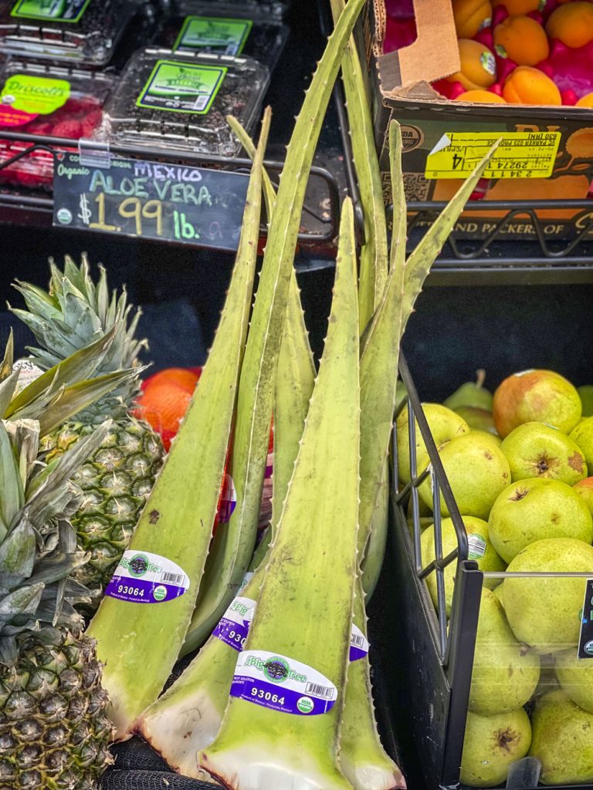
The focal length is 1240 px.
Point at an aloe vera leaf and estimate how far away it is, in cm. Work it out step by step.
Pixel: (184, 499)
Endpoints: (117, 736), (269, 116)
Span in the image = √((269 − 117)² + (736 − 116)²) = 638 px
Real span ≈ 46.6 cm
Distance from the camera = focal length × real span / span in the image = 1240 × 46.6 / 638 = 90.6 cm
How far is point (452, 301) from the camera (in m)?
1.175
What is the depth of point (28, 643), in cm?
80.7
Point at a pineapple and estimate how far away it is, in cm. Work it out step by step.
Pixel: (127, 435)
Endpoints: (69, 258), (92, 612)
Span in the image = √((92 − 69)² + (612 − 258)²) = 355 px
Real span ≈ 27.4 cm
Distance from the camera = focal length × real span / span in the image = 1240 × 27.4 / 355 = 95.7 cm
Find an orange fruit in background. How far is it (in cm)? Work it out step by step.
Pixel: (166, 400)
Endpoints: (155, 430), (179, 367)
Span in the image = √((179 − 155)² + (430 − 367)²) = 67 px
Real span ≈ 6.1 cm
Distance from the camera = focal length × real span / span in the image = 1240 × 6.1 / 67 = 112.9 cm
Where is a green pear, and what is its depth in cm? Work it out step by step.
Pixel: (499, 663)
Endpoints: (492, 592), (504, 713)
Span in the image = √((504 − 492)² + (713 − 592)²) = 122 px
Real span ≈ 8.1 cm
Distance from the camera = focal length × real span / span in the image = 1240 × 8.1 / 122 = 82.3 cm
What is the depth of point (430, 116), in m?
0.956
